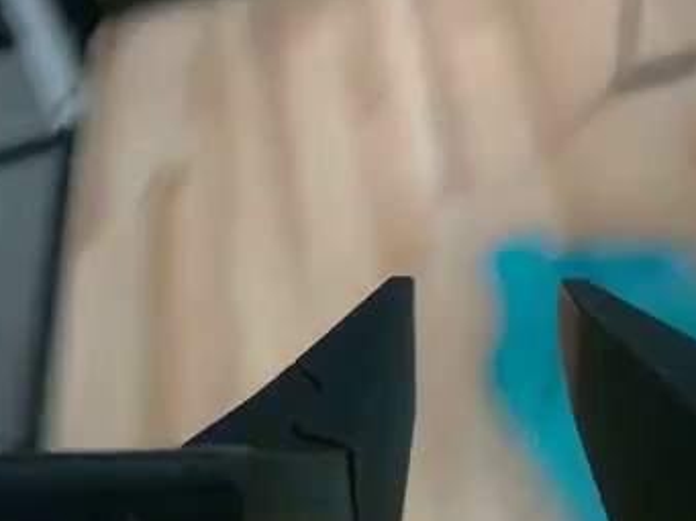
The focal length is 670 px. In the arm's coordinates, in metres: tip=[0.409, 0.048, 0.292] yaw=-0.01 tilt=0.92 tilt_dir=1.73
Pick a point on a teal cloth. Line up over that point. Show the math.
Teal cloth: pixel (650, 272)
Where the gripper would land: (571, 492)
Offset right in the image ≈ 0.052 m
Offset up in the image ≈ 0.107 m
Image right, in the arm's axes = (cos(yaw), sin(yaw)) = (cos(-0.01), sin(-0.01)) = (1.000, -0.010)
Image up, in the arm's axes = (-sin(yaw), cos(yaw)) = (0.010, 1.000)
Move = offset right × image right + offset up × image up = 0.052 × (1.000, -0.010) + 0.107 × (0.010, 1.000) = (0.053, 0.106) m
New position = tip + move = (0.409, 0.048) + (0.053, 0.106) = (0.462, 0.154) m
Distance to move = √(0.053² + 0.106²) = 0.119 m
Lined up before the move (within 0.02 m)? 0.119 ≥ 0.02, so no
